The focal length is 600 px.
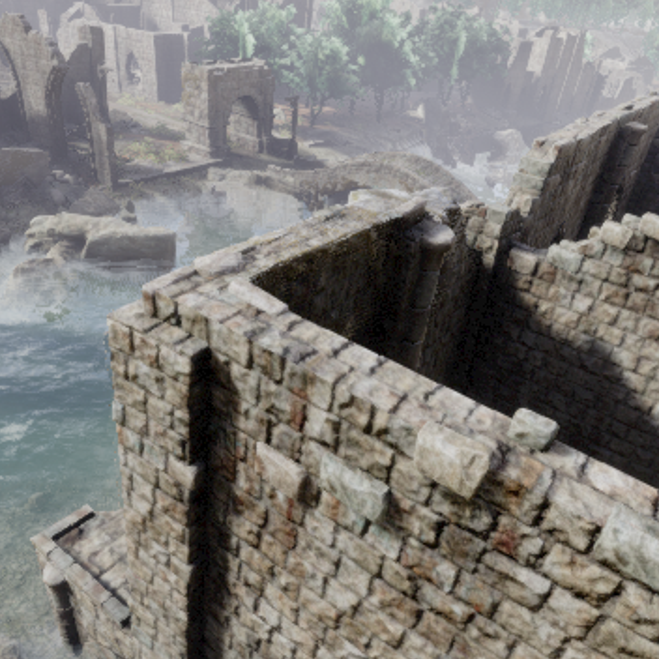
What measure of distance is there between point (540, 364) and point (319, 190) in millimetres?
33914

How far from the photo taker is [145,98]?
63.8 m

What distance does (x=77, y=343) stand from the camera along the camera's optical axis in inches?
1059

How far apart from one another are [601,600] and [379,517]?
1932 mm

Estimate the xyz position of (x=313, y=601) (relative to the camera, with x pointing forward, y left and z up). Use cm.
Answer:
(661, 18, -318)

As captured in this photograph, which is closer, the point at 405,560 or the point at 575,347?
the point at 405,560

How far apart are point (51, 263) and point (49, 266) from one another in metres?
0.26

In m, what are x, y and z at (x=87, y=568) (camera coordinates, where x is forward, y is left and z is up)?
(11.29, 4.77, -4.72)

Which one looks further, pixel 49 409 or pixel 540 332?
pixel 49 409

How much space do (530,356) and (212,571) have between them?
9.76 meters

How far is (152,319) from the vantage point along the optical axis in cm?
654

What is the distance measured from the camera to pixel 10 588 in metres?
14.2

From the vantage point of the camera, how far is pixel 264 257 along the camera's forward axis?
7.46 m

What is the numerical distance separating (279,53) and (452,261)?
5445 cm

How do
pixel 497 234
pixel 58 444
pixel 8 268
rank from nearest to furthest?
pixel 497 234 → pixel 58 444 → pixel 8 268

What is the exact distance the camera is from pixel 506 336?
14833 millimetres

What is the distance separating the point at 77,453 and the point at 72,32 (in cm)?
5910

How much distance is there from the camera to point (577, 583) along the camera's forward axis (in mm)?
4433

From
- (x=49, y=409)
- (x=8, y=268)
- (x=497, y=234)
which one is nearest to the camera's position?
(x=497, y=234)

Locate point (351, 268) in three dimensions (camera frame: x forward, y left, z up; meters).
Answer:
(8.94, -0.32, 0.83)

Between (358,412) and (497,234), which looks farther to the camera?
(497,234)

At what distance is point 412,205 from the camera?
984 cm

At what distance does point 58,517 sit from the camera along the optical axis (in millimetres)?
16839
